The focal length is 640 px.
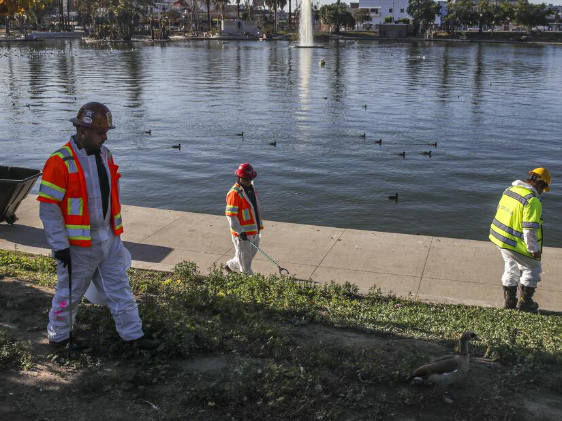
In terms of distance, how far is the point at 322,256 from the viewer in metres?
10.1

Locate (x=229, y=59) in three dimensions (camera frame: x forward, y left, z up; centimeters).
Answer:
(7108, 579, 1692)

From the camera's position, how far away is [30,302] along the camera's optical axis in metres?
6.65

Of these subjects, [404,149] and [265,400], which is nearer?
[265,400]

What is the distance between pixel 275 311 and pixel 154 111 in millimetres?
26949

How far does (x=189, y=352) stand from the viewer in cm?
548

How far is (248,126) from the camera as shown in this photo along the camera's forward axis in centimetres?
2790

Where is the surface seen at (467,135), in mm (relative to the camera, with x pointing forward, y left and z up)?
(26439, -7796, 3130)

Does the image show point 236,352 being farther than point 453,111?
No

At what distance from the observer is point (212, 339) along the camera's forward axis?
5617mm

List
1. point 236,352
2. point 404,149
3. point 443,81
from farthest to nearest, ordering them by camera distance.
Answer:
point 443,81 → point 404,149 → point 236,352

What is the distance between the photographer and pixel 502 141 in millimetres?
25149

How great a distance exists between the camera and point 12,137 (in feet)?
83.2

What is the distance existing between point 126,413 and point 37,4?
210 inches

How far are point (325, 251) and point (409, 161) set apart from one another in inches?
472

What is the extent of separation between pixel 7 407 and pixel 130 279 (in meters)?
3.36

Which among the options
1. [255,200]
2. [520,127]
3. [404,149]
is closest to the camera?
[255,200]

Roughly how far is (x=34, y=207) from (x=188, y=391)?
8.84 m

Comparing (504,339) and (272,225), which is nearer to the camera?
(504,339)

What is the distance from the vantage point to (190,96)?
37986 millimetres

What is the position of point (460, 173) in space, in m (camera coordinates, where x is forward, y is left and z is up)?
(19.96, -5.65, 1.16)

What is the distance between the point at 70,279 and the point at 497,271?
6.58 metres

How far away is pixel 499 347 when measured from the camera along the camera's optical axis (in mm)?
5838
